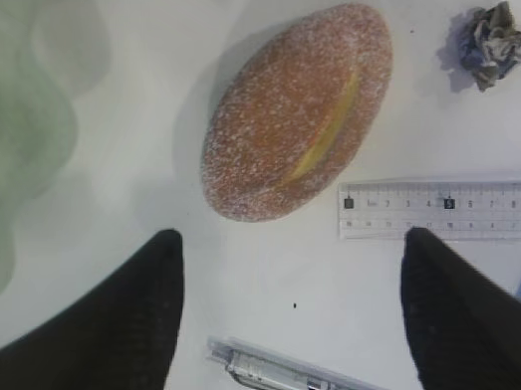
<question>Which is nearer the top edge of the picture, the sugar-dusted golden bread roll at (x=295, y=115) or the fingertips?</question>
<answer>the sugar-dusted golden bread roll at (x=295, y=115)</answer>
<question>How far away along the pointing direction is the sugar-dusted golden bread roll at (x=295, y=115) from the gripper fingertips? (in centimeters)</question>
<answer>8</answer>
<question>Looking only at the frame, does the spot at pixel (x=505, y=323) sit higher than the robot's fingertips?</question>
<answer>no</answer>
